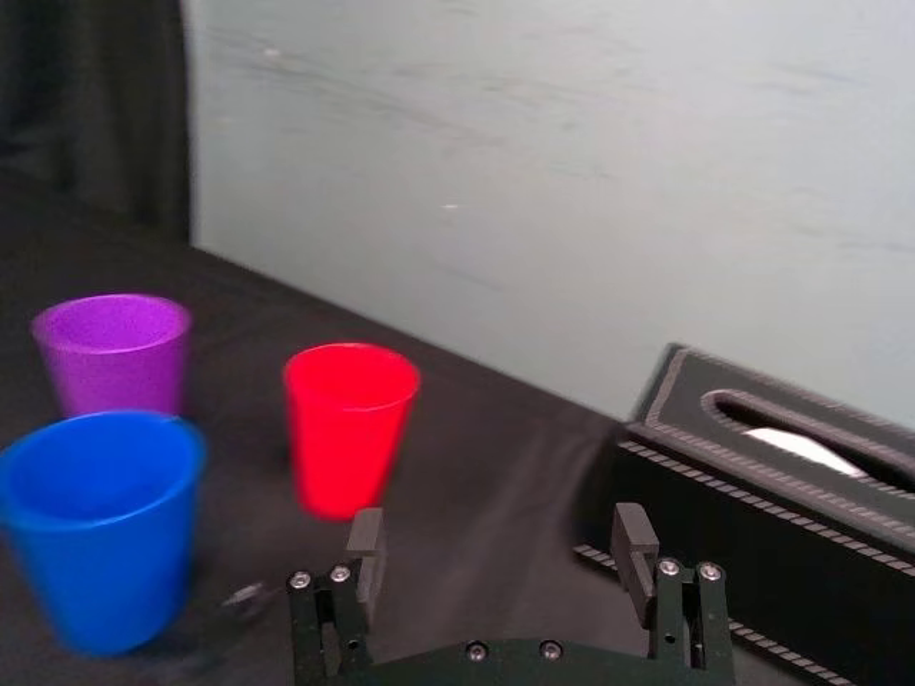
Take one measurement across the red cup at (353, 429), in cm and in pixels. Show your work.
Real size ≈ 5.9 cm
Opposite edges: (291, 437), (405, 424)
Size in pixels = √((405 - 291)² + (437 - 424)²) = 115 px
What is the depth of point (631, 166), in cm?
66.0
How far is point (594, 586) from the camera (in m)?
0.30
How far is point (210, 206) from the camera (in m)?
0.96
